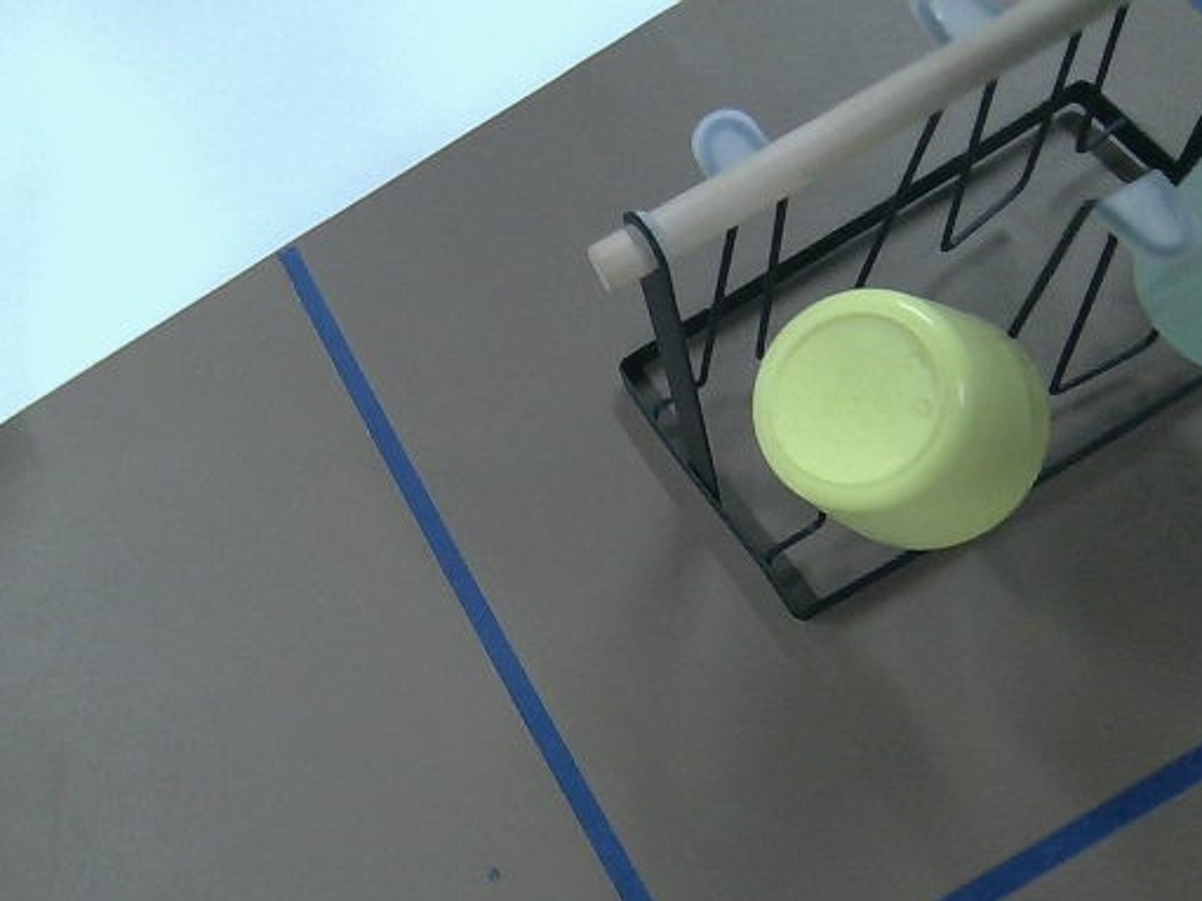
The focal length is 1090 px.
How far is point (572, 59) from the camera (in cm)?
65.8
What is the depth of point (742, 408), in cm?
45.9
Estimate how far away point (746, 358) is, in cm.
46.5
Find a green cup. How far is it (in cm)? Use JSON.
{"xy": [902, 412], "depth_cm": 28.3}
